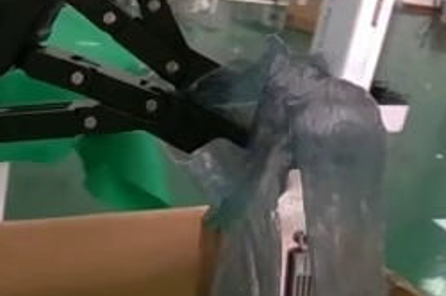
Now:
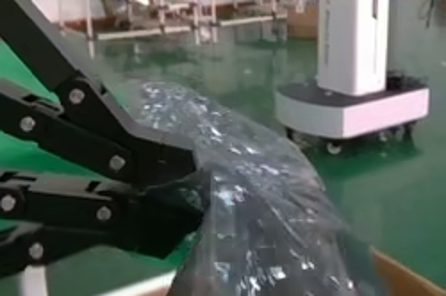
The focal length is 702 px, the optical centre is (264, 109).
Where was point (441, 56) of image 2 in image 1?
[427, 78]
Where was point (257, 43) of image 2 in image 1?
[253, 25]
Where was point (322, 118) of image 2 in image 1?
hidden
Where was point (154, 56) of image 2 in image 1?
hidden
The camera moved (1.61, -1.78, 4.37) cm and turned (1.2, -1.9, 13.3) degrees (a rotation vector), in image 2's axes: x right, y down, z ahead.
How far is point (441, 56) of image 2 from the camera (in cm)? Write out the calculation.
In image 1: (427, 78)
Lens distortion: small
Corrected for the turn = (427, 78) rotated by (-1.2, 1.9, -13.3) degrees = (441, 53)
Disparity in y = 53 - 56 = -3 px, too small to triangulate
Depth ≈ 492.0 cm
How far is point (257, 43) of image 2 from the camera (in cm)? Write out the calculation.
In image 1: (253, 25)
Lens distortion: small
Corrected for the turn = (253, 25) rotated by (-1.2, 1.9, -13.3) degrees = (259, 42)
Disparity in x = 259 - 257 = 2 px, too small to triangulate
Depth ≈ 535.2 cm
